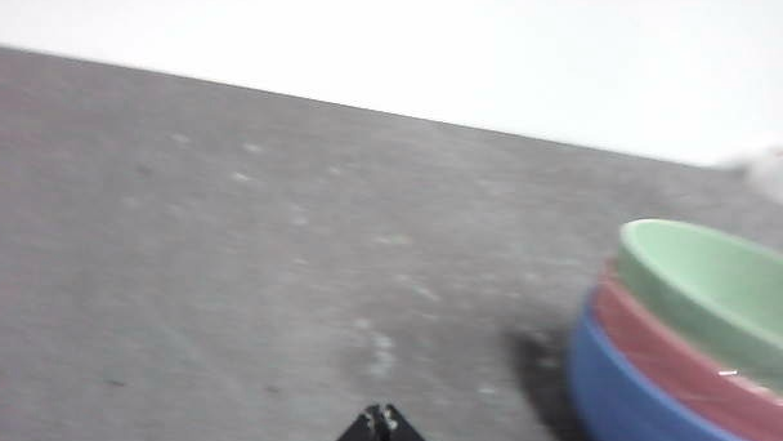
To be horizontally centred in the wrist-camera photo, does the red bowl at (680, 364) need to move right or left?
Answer: left
Is the green bowl at (714, 283) at a distance of more than 7 inches from the gripper's fingertips, in a straight line? True or false?
Answer: true
Which way, up or down in the image, would the red bowl at (680, 364) have to slide to end up at the green bowl at (714, 283)?
Answer: up
